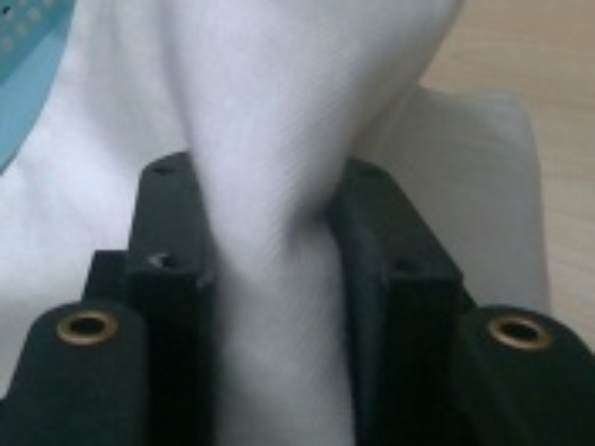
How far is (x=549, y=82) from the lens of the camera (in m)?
0.336

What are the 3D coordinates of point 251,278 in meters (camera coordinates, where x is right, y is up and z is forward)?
(-0.005, -0.006, 0.083)

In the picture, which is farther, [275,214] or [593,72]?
[593,72]

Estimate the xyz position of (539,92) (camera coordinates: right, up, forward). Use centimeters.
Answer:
(10.3, 5.7, 33.5)

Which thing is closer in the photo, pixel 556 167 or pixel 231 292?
pixel 231 292

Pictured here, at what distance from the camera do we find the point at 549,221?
29.9cm

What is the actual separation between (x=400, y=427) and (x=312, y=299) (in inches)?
0.61

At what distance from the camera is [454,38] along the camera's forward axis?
0.374 m

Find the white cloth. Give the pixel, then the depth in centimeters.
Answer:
(278, 241), 8.3 centimeters

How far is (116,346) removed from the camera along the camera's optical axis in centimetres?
6.5

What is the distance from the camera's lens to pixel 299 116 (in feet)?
0.266

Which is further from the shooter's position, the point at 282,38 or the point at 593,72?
the point at 593,72

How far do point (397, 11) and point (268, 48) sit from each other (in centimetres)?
1.5

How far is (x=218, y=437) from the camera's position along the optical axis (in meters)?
0.078

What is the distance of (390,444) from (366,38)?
1.67 inches

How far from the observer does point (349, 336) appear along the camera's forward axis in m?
0.083

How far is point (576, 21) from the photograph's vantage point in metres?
0.351

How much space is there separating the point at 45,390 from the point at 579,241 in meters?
0.261
